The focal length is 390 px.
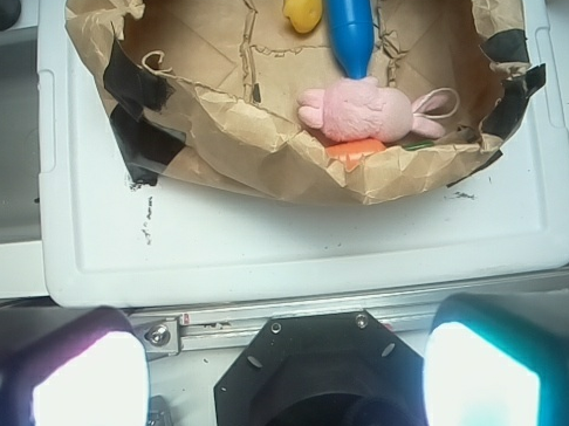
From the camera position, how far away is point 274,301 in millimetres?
283

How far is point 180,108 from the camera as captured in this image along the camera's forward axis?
186 millimetres

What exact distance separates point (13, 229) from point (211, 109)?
9.19 inches

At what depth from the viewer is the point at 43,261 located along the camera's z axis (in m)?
0.29

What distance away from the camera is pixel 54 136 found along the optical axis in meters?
0.29

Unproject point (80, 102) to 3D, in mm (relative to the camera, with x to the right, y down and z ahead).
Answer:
(-159, -86, 289)

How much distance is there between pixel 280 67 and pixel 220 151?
4.75 inches

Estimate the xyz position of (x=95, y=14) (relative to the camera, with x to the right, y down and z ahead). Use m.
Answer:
(-0.098, -0.102, 0.187)

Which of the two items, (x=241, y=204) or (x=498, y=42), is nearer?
(x=498, y=42)

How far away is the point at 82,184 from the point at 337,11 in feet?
0.75

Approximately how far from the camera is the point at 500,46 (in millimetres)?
196

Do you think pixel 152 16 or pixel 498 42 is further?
pixel 152 16

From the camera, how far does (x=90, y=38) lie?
185mm

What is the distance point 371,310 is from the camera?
280 millimetres

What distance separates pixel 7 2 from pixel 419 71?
0.34 metres

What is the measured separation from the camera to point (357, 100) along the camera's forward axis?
24.8 centimetres

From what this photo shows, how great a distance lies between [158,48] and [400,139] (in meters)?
0.19

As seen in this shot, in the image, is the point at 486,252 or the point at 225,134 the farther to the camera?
the point at 486,252

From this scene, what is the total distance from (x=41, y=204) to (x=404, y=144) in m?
0.27

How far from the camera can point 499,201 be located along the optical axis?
28.2 cm

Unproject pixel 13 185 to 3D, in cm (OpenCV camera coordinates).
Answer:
(-22.6, -2.2, 30.6)
